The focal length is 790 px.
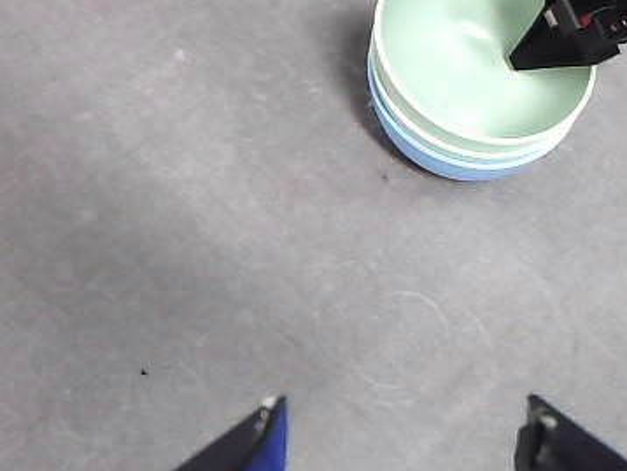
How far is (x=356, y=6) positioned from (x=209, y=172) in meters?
0.173

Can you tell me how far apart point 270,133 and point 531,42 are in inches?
7.07

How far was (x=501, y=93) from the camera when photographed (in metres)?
0.524

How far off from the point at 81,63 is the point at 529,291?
33.2 cm

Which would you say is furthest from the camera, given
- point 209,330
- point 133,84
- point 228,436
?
point 133,84

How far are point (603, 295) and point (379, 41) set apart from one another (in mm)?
215

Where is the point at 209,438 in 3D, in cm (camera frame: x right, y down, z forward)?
(-5.8, 11.4, 45.2)

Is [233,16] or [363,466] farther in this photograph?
[233,16]

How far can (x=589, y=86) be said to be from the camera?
0.467m

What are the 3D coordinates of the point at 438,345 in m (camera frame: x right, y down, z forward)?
(0.076, 0.068, 0.479)

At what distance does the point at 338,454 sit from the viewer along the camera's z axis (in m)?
0.450

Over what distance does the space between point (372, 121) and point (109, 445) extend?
0.866 ft

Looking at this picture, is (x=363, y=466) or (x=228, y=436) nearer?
(x=228, y=436)

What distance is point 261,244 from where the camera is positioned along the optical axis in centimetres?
50.4

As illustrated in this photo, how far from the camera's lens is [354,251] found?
0.504 metres

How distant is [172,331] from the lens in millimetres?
477

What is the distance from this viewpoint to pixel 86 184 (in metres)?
0.517

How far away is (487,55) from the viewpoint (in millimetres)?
537

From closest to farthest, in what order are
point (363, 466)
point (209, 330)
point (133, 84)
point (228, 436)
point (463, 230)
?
point (228, 436) < point (363, 466) < point (209, 330) < point (463, 230) < point (133, 84)

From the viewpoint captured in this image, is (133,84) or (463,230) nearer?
(463,230)

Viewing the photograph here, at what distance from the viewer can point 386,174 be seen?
1.733 feet

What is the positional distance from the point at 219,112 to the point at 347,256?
133 millimetres

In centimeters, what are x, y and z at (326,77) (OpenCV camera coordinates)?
(1.0, -11.0, 56.0)
